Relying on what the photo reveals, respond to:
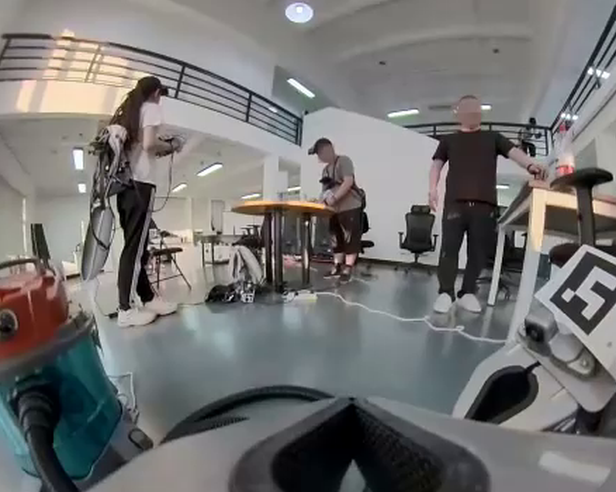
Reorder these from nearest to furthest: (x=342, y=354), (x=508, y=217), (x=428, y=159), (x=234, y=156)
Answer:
1. (x=342, y=354)
2. (x=508, y=217)
3. (x=428, y=159)
4. (x=234, y=156)

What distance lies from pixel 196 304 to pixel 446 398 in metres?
1.660

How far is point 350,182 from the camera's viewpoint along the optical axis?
7.539 ft

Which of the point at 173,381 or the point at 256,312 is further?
the point at 256,312

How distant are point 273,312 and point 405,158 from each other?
3806 millimetres

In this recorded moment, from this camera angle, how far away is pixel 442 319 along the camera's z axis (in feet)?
3.627

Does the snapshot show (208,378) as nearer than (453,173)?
Yes

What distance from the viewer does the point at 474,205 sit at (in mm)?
1254

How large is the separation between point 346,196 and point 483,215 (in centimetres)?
139.4

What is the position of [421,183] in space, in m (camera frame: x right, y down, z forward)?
(1.994, -1.220, 3.552)

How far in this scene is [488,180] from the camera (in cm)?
120.1

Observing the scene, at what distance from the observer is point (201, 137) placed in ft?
12.244

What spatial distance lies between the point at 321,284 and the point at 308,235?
0.521 m

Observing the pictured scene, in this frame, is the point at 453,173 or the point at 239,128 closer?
the point at 453,173

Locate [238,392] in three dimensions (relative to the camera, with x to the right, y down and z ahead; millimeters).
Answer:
(-236, 441, 560)

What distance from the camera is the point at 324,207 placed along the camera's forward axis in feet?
5.955

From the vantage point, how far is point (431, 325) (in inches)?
40.57

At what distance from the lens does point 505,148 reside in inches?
43.75

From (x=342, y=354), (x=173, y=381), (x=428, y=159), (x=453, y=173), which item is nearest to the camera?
(x=173, y=381)

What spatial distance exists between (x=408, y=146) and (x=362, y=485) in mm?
4580

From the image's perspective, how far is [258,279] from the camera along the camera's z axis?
6.006ft

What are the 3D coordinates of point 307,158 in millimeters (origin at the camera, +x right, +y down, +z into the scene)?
(-57, -2149, 5226)

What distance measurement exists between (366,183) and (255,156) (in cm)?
250.6
